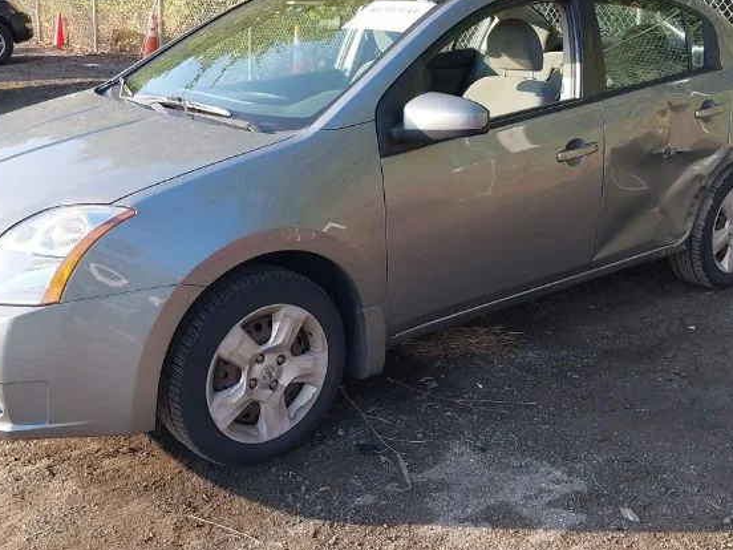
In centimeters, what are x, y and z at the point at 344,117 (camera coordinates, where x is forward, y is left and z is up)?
(378, 8, 57)

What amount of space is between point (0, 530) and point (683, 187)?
135 inches

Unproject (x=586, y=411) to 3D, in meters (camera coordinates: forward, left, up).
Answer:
(4.19, -0.87, -0.54)

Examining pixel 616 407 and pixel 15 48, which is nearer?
pixel 616 407

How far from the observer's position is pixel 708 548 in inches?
131

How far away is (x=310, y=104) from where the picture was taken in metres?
3.93

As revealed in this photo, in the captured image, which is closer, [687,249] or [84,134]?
[84,134]

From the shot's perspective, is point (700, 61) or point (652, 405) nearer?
point (652, 405)

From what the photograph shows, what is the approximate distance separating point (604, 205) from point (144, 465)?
7.48 ft

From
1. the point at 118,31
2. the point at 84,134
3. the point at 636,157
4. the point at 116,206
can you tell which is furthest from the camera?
the point at 118,31

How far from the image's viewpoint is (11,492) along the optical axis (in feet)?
11.6

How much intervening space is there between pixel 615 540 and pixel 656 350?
5.39 feet

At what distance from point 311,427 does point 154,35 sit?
11532mm

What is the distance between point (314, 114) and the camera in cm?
383

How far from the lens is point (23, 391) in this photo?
319 cm

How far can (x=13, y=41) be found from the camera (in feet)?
52.1

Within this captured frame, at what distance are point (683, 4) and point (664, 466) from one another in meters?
2.52

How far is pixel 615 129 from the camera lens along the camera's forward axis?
4604 millimetres

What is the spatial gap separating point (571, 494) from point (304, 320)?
108 cm

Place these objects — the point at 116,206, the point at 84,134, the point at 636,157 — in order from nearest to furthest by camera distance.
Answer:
the point at 116,206
the point at 84,134
the point at 636,157

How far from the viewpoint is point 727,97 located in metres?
5.20

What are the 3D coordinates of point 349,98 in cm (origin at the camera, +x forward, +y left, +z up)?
(383, 6, 64)

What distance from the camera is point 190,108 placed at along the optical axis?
13.6ft
